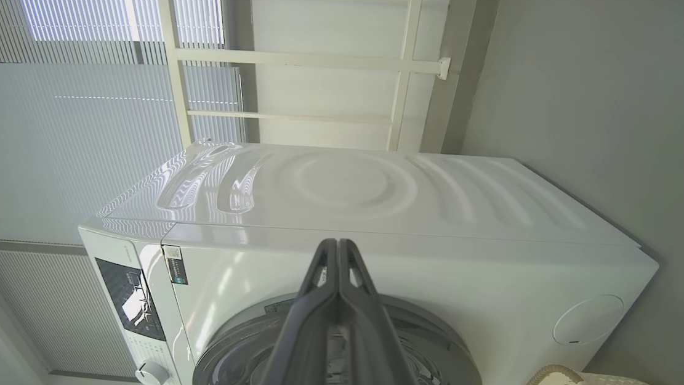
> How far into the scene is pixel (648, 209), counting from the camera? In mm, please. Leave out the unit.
408
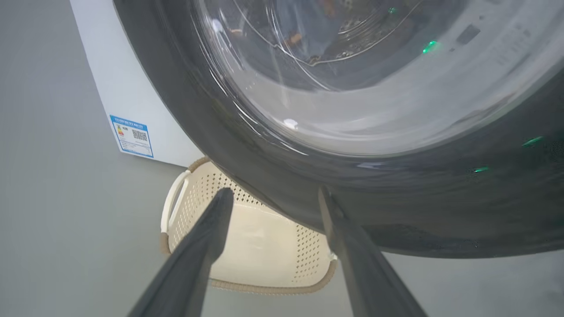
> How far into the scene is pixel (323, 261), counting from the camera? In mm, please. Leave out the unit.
384
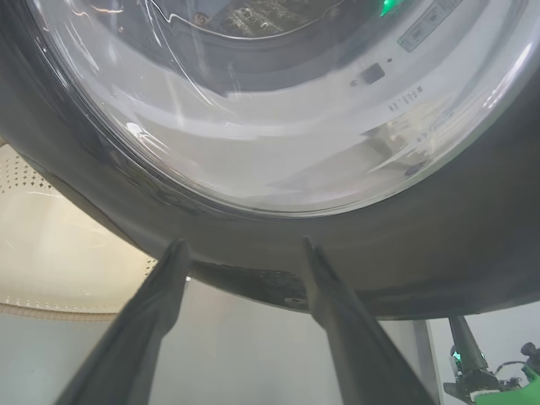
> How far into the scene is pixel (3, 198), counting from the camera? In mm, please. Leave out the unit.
336
